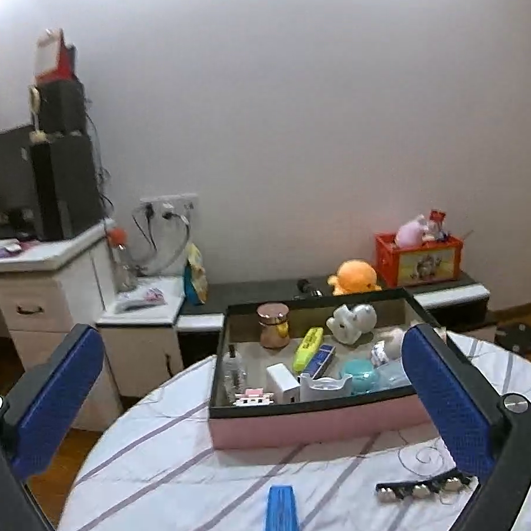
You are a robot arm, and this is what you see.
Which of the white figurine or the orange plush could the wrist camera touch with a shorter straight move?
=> the white figurine
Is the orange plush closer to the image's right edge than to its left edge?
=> yes
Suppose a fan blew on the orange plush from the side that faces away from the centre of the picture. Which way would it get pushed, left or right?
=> left
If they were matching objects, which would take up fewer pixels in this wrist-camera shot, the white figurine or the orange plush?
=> the orange plush
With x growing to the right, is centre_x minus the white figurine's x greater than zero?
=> no
